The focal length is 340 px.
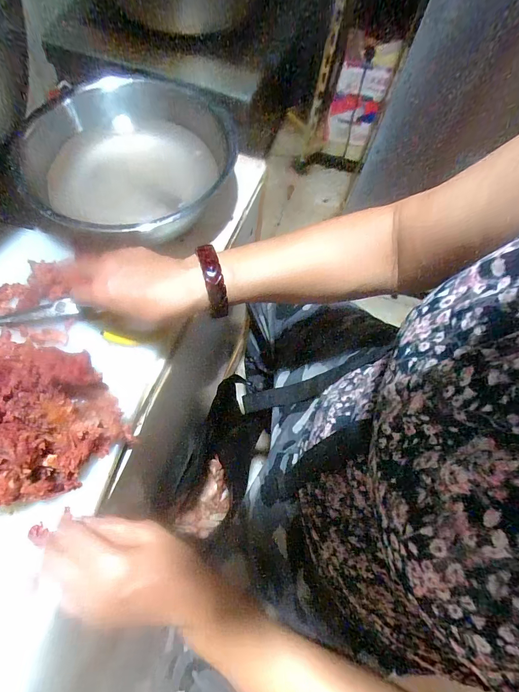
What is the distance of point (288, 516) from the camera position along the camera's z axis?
41.2cm

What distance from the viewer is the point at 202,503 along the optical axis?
34.27 inches

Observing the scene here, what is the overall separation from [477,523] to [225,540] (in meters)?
0.350

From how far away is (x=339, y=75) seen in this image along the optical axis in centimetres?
127.2

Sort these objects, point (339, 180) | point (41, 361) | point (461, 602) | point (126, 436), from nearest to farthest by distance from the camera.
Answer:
1. point (461, 602)
2. point (41, 361)
3. point (126, 436)
4. point (339, 180)

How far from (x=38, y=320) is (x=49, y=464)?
0.186 m

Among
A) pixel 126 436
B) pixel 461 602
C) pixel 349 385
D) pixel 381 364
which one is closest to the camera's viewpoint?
pixel 461 602

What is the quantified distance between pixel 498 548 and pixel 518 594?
0.068 ft

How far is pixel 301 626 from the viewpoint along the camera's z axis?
0.337 m

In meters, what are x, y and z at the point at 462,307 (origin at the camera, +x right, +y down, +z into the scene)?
(0.122, -0.020, 0.233)

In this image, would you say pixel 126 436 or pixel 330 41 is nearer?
pixel 126 436

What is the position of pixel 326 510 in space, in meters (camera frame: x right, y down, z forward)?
(0.067, 0.171, 0.340)

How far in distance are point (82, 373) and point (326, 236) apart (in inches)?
10.58

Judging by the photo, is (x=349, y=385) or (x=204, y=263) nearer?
(x=204, y=263)

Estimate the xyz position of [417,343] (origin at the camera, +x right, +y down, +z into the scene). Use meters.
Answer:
(0.106, 0.002, 0.253)

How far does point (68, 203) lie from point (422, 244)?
0.429 m

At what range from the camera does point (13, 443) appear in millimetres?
244

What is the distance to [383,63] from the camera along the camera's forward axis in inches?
49.03

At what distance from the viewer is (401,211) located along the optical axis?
354 mm

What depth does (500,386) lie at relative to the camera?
0.182 meters

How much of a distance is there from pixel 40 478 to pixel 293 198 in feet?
4.750

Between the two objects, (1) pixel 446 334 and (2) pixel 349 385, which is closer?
(1) pixel 446 334

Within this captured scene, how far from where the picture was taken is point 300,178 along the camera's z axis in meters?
1.527
